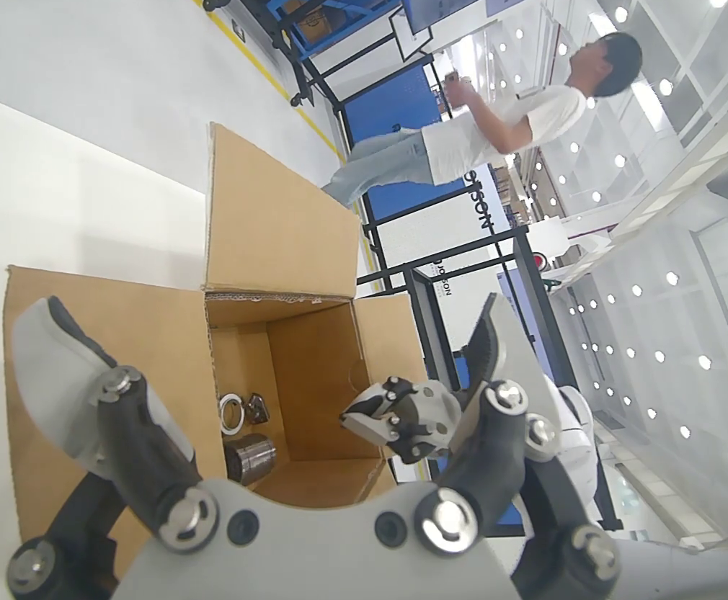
The estimated depth of the spot at (482, 39) from the camera is 3.99 metres.
From the lens, the spot at (256, 29) is about 2.27 metres away.
The distance from the spot at (298, 132) to the spot at (638, 10) is 3.48 metres.
